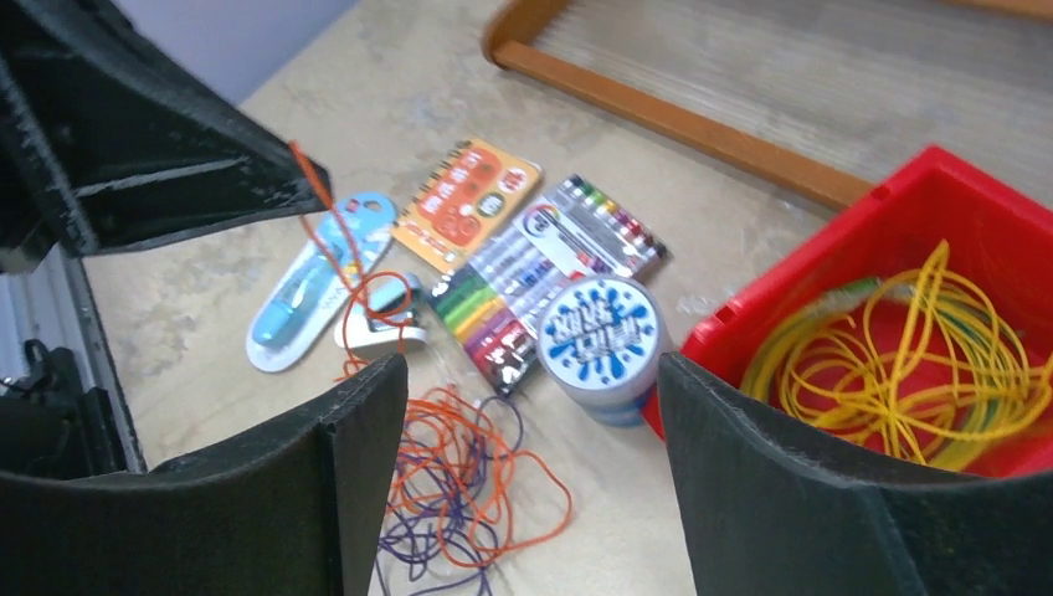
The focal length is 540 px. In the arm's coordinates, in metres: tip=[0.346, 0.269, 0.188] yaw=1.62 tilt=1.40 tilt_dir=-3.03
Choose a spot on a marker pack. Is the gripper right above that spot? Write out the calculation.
Marker pack: pixel (575, 239)
Going straight down, the gripper lands at: (639, 478)
Gap right in the picture: about -0.025 m
Gap up in the picture: about 0.152 m
Picture right, in the arm's axes = (cos(yaw), sin(yaw)) = (cos(1.62), sin(1.62)) = (-0.049, 0.999)
Picture up, in the arm's axes = (-sin(yaw), cos(yaw)) = (-0.999, -0.049)
Move = gap right * picture right + gap up * picture up = -0.025 * (-0.049, 0.999) + 0.152 * (-0.999, -0.049) = (-0.151, -0.032) m
Goal = tip + move = (0.346, 0.269) + (-0.151, -0.032) = (0.195, 0.237) m
Distance to move = sqrt((-0.151)^2 + (-0.032)^2) = 0.154 m
Lined up (within 0.02 m)? 0.154 >= 0.02, so no
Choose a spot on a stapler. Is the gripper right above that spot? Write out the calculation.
Stapler: pixel (366, 335)
Going straight down, the gripper lands at: (639, 478)
Gap right in the picture: about -0.170 m
Gap up in the picture: about 0.099 m
Picture right, in the arm's axes = (cos(yaw), sin(yaw)) = (cos(1.62), sin(1.62)) = (-0.049, 0.999)
Picture up, in the arm's axes = (-sin(yaw), cos(yaw)) = (-0.999, -0.049)
Move = gap right * picture right + gap up * picture up = -0.170 * (-0.049, 0.999) + 0.099 * (-0.999, -0.049) = (-0.091, -0.175) m
Goal = tip + move = (0.346, 0.269) + (-0.091, -0.175) = (0.255, 0.094) m
Distance to move = sqrt((-0.091)^2 + (-0.175)^2) = 0.197 m
Lined up (within 0.02 m)? 0.197 >= 0.02, so no
